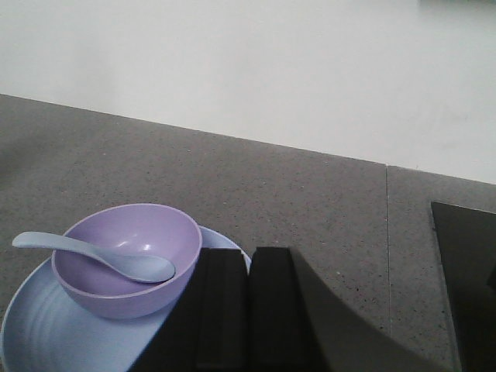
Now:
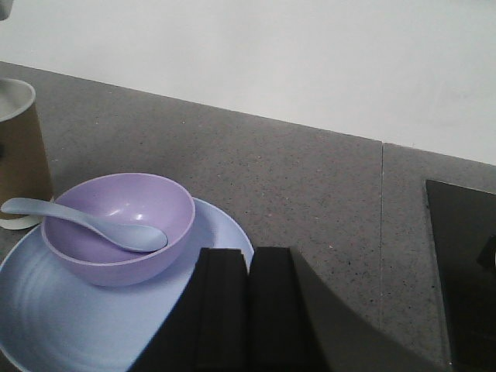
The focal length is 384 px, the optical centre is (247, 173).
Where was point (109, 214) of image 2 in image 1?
[117, 245]
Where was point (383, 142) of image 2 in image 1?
[387, 165]
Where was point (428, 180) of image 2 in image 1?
[433, 203]
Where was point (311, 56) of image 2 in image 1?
[312, 84]
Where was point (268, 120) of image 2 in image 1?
[272, 146]
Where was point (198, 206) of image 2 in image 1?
[204, 235]
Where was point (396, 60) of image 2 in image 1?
[395, 85]
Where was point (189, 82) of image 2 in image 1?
[194, 111]
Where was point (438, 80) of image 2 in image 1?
[438, 104]
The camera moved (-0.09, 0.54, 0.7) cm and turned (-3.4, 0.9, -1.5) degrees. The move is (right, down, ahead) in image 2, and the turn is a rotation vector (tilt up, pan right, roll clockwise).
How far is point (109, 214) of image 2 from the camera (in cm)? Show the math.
Match in image 1: (117, 245)
Lens distortion: small
With the camera's turn undone = (117, 245) rotated by (3.4, -0.9, 1.5) degrees = (110, 218)
Shift in y = 218 - 214 = 4 px, too small to triangulate
Depth ≈ 40.5 cm
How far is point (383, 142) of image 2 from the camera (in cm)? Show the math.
Match in image 1: (387, 165)
Lens distortion: small
With the camera's turn undone = (387, 165) rotated by (3.4, -0.9, 1.5) degrees = (381, 146)
Shift in y = 146 - 142 = 4 px, too small to triangulate
Depth ≈ 65.0 cm
